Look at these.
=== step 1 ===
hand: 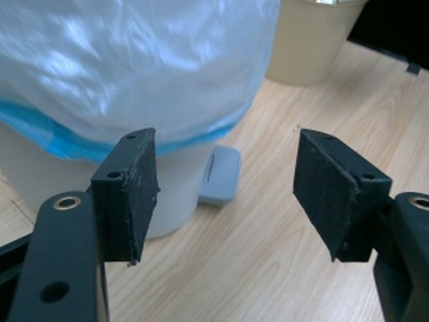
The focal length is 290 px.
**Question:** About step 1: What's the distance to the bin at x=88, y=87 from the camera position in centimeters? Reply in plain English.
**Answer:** 12.1 cm from the camera.

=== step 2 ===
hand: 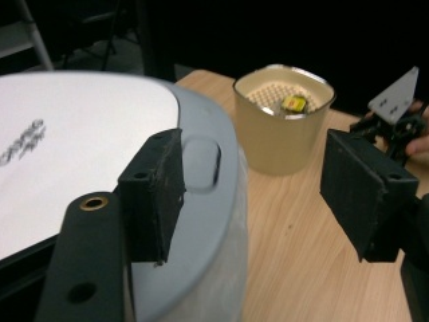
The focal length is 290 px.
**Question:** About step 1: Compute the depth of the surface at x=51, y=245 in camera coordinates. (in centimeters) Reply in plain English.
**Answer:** 6.0 cm.

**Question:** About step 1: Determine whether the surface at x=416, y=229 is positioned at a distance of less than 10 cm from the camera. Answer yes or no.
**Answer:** Yes.

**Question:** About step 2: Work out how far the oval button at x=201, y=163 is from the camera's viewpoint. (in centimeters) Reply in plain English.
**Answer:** The camera is 15.7 cm from the oval button at x=201, y=163.

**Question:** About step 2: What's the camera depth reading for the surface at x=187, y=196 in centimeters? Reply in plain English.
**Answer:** 14.0 cm or so.

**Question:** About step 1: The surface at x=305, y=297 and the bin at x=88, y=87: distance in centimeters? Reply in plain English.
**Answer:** About 22.9 cm.

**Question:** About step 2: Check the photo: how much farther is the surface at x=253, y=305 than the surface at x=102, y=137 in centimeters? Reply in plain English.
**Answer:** About 16.6 cm.

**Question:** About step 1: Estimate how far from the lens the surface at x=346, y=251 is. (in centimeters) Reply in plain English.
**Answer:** Approximately 8.5 cm.

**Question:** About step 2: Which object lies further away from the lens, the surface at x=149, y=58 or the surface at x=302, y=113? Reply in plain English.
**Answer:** My answer is the surface at x=149, y=58.

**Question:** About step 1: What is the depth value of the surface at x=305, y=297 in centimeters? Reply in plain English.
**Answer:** The depth is 24.4 cm.

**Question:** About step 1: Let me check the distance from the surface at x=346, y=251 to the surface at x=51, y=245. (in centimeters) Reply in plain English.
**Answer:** They're about 7.7 cm apart.

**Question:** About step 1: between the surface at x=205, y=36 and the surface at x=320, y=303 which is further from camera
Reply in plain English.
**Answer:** The farther one is the surface at x=320, y=303.

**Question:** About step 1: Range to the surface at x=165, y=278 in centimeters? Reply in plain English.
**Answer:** I'd say 24.0 cm.

